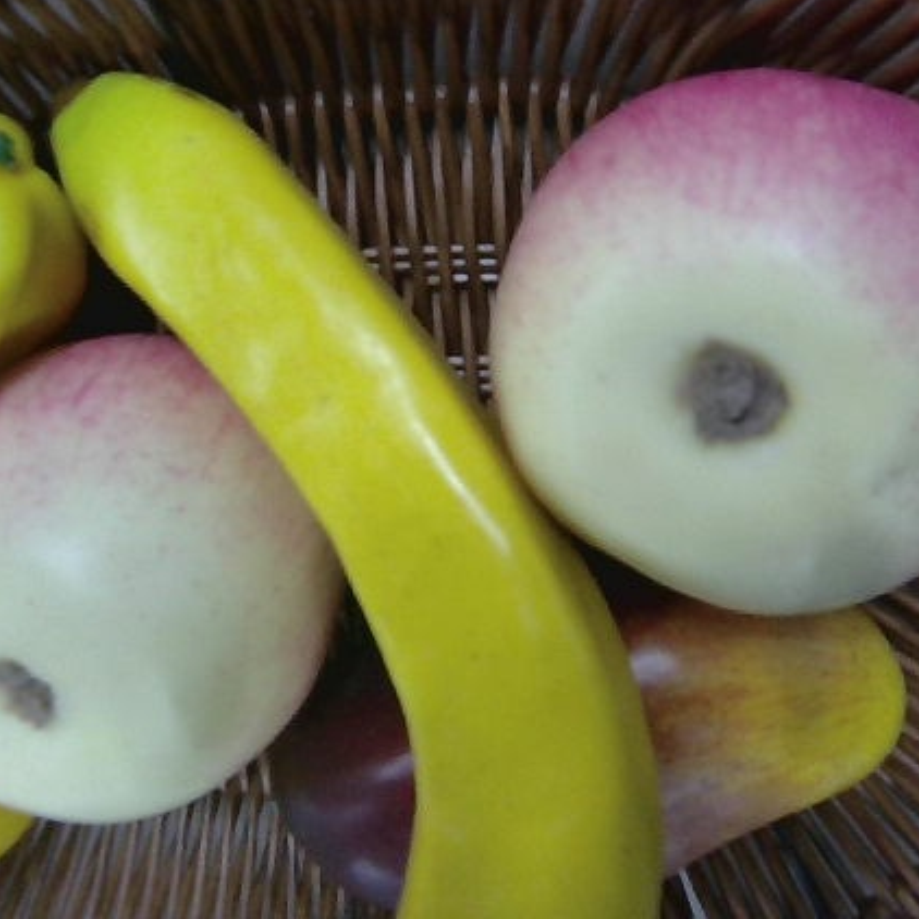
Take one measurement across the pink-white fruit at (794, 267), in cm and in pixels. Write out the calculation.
Real span ≈ 7.3 cm
Opposite edges: (711, 602), (841, 82)
Span in pixels = √((841 - 711)² + (602 - 82)²) = 536 px
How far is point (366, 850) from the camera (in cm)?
18.0
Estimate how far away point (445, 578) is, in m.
0.141
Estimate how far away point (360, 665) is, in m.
0.186
